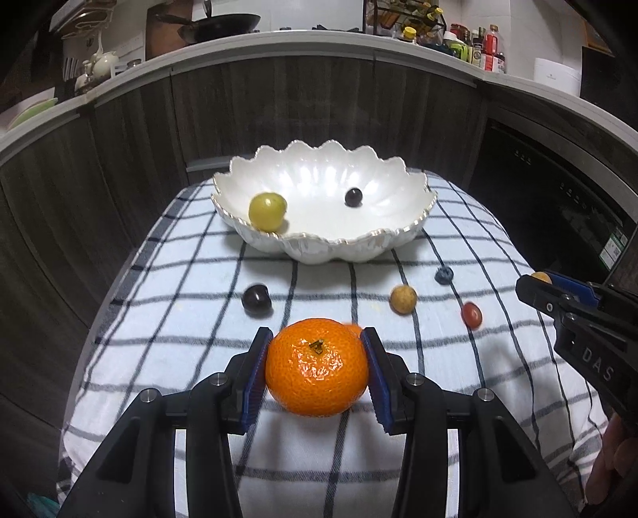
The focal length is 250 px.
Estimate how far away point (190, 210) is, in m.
0.343
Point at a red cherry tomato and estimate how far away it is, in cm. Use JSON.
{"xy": [470, 313], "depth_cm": 20.4}
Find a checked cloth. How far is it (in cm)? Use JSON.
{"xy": [174, 324], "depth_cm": 20.2}
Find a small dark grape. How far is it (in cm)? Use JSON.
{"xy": [255, 299], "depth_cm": 20.9}
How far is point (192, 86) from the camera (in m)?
0.489
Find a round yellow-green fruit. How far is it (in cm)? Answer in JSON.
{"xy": [266, 209], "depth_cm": 26.8}
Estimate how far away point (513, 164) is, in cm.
48.1
